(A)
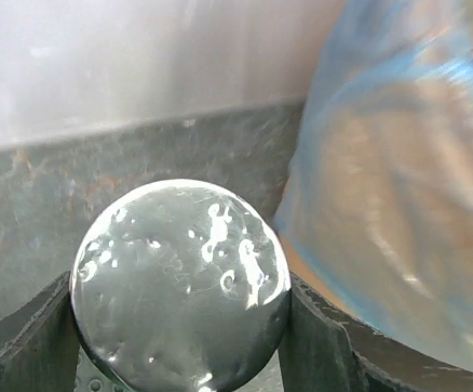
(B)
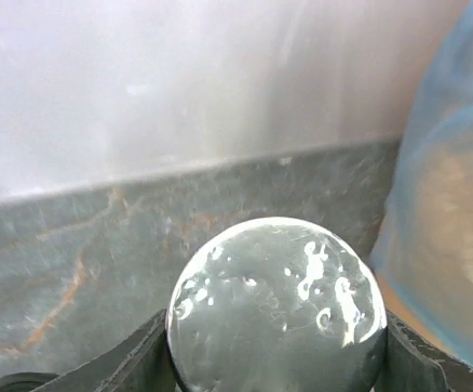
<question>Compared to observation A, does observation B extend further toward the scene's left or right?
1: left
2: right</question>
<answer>1</answer>
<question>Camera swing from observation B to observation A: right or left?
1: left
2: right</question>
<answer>2</answer>
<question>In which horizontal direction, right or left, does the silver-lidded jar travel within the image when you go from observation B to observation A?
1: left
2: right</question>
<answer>1</answer>
